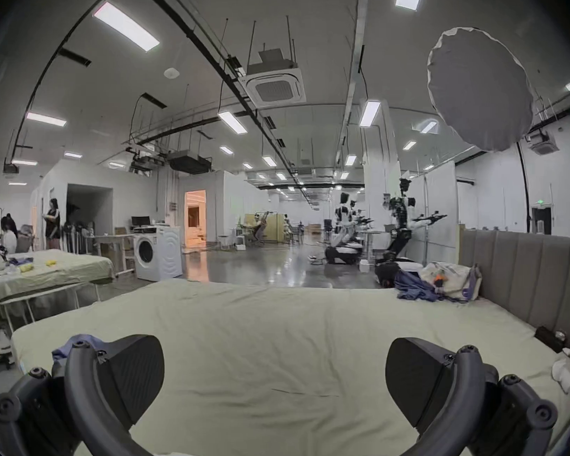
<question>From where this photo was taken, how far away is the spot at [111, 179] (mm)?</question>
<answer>Approx. 4961 mm.</answer>
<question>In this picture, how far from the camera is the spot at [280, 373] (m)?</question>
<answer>Approx. 0.396 m.</answer>
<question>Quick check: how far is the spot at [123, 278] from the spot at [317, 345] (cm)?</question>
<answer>Approx. 339.0 cm.</answer>
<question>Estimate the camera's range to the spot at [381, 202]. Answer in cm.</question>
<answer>Approx. 571.9 cm.</answer>
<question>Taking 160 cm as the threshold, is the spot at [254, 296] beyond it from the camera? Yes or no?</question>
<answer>No.</answer>
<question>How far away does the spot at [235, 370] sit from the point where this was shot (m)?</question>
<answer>Approx. 0.396 m.</answer>
